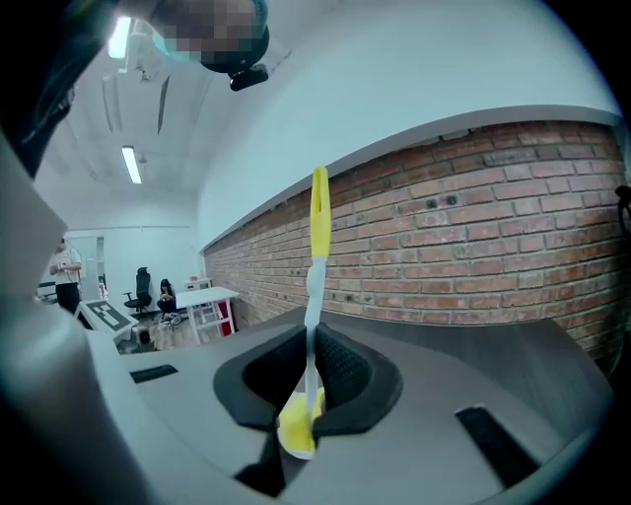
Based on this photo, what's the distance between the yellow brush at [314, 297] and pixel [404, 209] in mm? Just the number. 539
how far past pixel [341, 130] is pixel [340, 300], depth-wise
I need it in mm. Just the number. 205
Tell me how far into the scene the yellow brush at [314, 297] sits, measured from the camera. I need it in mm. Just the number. 107
